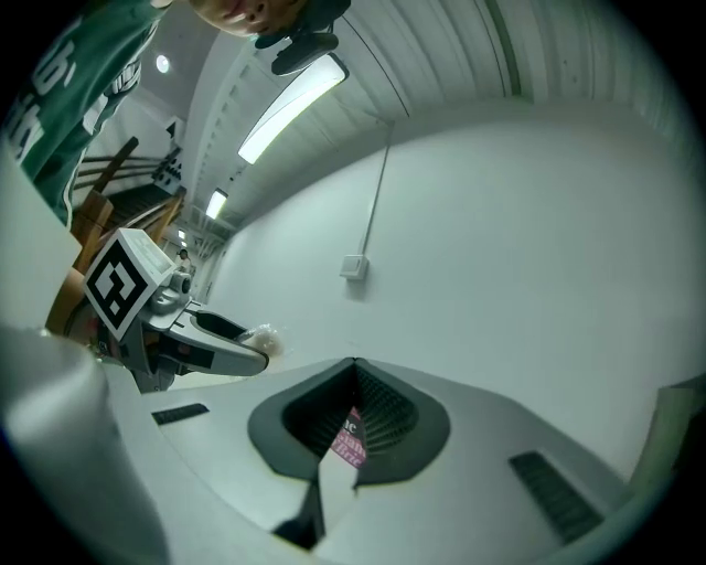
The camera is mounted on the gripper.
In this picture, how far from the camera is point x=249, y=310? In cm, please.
~111 cm
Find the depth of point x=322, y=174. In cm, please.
~125 cm
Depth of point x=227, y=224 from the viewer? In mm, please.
~2882 mm
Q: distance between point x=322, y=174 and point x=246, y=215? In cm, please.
~246 cm
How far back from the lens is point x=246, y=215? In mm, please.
~2830 mm
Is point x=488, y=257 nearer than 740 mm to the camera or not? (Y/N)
Y
